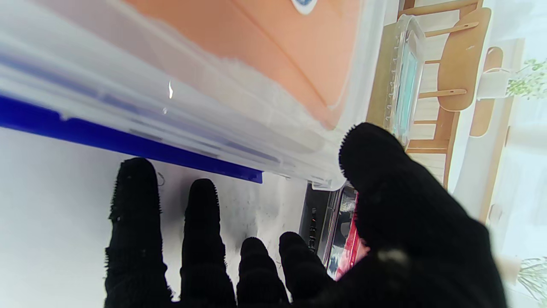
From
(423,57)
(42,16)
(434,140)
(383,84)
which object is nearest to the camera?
(42,16)

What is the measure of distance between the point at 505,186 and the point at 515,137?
7.7 centimetres

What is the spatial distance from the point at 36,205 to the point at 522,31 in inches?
24.23

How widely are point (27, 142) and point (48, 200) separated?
2.5 cm

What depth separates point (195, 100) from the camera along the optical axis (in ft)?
0.45

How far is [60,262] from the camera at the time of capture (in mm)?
100

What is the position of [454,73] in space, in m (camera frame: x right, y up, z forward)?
(0.346, 0.154, 0.425)

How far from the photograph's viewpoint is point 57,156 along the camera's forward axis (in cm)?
9.6

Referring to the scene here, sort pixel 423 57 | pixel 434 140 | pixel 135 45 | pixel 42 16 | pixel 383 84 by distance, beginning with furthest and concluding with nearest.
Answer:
pixel 434 140 > pixel 423 57 > pixel 383 84 > pixel 135 45 > pixel 42 16

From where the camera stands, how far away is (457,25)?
43.3 cm

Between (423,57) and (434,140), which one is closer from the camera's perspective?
(423,57)

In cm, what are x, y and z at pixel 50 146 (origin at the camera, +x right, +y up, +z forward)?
(-8.7, 0.5, 9.4)

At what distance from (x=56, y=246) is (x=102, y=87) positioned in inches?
2.83

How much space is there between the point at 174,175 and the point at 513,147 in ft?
1.61

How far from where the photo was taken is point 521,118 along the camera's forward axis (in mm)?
352

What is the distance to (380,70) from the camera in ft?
0.90

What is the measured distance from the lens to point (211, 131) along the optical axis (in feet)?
0.48

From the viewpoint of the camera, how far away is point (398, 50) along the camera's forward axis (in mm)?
266

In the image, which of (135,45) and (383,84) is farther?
(383,84)

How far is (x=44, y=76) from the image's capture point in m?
0.09

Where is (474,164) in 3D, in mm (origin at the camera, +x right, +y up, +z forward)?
(349, -11, 386)

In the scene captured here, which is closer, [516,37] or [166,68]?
[166,68]

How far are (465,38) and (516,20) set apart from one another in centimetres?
6.7
